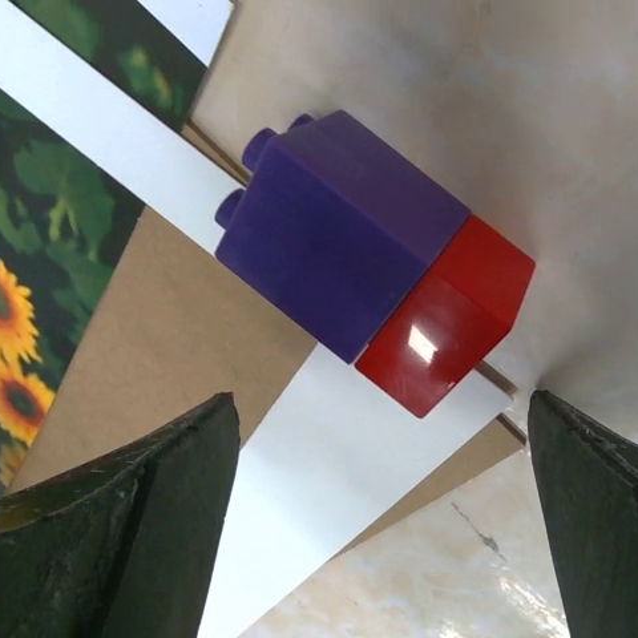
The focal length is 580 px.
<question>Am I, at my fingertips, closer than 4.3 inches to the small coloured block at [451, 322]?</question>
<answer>Yep.</answer>
